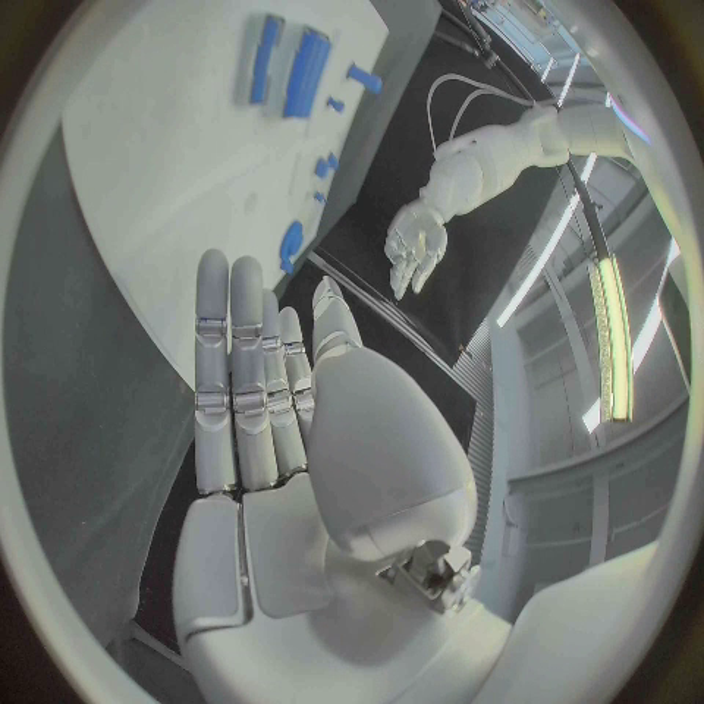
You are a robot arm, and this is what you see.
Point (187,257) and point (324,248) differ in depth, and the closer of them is point (187,257).
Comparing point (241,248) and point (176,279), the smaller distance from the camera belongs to point (176,279).
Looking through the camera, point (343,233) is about 99 cm away.
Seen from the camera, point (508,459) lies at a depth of 137 cm.
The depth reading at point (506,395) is 164 cm.
